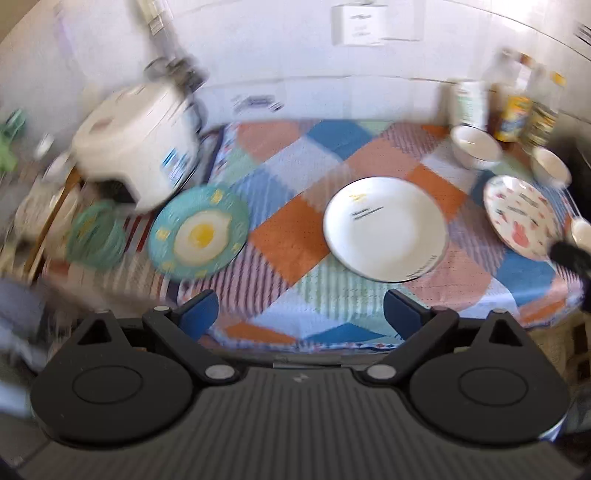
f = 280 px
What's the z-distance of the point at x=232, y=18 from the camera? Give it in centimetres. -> 41
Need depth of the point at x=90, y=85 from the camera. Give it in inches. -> 20
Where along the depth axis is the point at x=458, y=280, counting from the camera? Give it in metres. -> 0.40
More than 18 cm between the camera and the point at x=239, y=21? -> Yes.
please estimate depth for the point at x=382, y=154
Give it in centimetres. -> 56
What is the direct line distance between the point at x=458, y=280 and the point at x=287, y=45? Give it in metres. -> 0.55
